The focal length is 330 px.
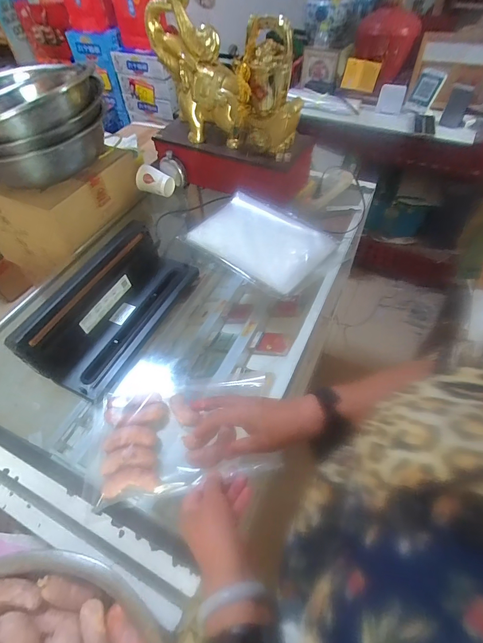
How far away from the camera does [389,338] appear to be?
1645 millimetres

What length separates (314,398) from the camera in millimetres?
454

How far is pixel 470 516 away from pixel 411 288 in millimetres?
1769

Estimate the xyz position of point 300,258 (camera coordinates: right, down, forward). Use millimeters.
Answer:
(129, -138, 724)

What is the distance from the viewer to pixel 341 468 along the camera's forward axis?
1.218 ft

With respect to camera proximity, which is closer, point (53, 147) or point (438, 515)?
point (438, 515)

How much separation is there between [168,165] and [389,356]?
51.38 inches

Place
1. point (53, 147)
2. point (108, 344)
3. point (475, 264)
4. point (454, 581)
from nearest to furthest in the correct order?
point (454, 581), point (108, 344), point (53, 147), point (475, 264)

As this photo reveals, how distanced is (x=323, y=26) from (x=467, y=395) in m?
1.714

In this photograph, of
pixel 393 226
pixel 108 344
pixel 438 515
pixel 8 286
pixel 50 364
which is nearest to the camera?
pixel 438 515

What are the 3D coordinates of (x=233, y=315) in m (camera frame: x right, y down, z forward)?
(-0.021, -0.017, 0.914)

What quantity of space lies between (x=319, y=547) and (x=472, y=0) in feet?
5.841

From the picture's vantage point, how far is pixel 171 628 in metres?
0.395

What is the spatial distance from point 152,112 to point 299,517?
7.883 feet

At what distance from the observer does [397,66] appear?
1286 mm

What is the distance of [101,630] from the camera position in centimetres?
39.9

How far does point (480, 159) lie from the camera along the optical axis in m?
1.265

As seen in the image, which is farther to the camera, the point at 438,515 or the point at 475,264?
the point at 475,264

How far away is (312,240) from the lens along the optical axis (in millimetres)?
758

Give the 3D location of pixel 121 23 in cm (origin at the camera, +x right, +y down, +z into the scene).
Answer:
(-69.8, -173.8, 194.5)

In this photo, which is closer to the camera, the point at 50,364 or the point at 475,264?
the point at 50,364

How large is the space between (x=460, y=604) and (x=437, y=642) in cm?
2.0

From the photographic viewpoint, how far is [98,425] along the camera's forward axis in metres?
0.859
